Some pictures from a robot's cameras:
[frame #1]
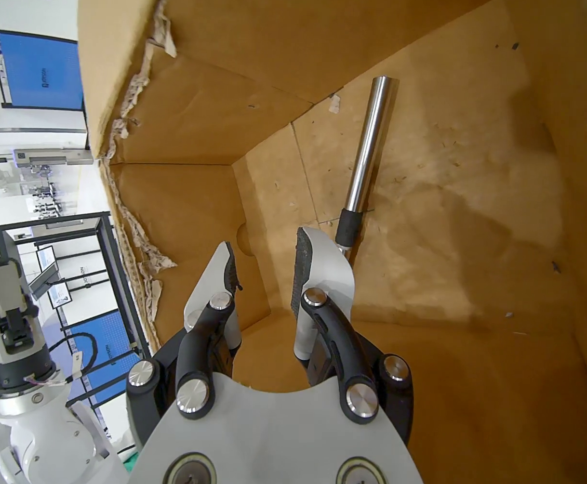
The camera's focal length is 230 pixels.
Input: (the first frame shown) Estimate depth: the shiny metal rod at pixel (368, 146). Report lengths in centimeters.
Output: Looks like 18.8 cm.
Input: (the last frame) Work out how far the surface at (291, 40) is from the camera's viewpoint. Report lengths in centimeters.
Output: Estimated at 13.4 cm.
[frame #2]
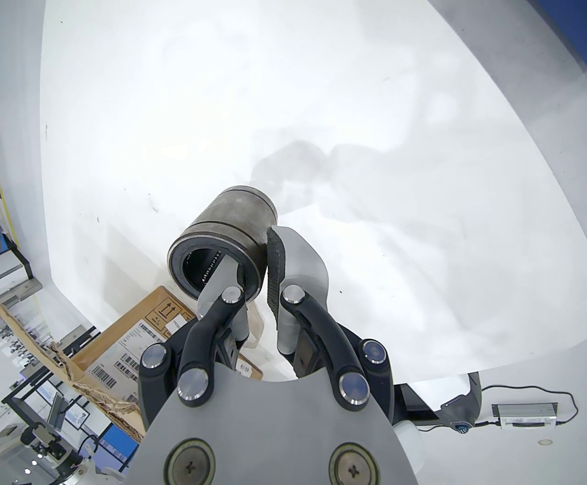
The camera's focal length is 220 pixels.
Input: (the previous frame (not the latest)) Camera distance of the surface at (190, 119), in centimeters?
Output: The surface at (190, 119) sits about 18.5 cm away.
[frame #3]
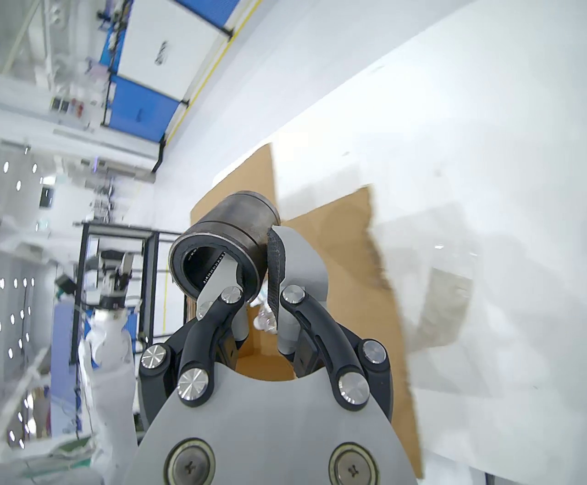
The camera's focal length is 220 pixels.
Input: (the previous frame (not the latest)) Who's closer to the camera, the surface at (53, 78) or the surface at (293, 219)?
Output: The surface at (293, 219) sits closer.
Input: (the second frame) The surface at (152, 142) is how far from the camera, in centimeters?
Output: Approximately 23.5 cm.
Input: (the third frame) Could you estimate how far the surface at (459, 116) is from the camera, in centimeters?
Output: Roughly 27.4 cm from the viewpoint.
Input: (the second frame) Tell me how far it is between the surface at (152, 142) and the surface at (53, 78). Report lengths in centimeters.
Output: About 16.6 cm.
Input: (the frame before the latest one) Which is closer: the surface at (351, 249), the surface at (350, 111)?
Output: The nearer one is the surface at (350, 111).
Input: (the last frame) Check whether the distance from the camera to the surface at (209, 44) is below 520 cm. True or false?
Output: True.
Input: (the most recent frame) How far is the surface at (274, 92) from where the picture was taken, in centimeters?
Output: The depth is 179.0 cm.
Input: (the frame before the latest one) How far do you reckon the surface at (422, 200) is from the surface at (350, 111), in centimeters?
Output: It comes to 8.3 cm.
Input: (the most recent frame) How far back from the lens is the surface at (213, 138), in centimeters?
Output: 265.9 cm, roughly.
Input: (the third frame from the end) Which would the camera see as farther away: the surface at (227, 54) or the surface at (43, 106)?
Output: Farther: the surface at (43, 106)
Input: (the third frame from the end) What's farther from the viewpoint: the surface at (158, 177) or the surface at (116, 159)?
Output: The surface at (158, 177) is further.
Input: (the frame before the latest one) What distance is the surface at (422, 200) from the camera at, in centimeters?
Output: The camera is 16.0 cm from the surface at (422, 200).
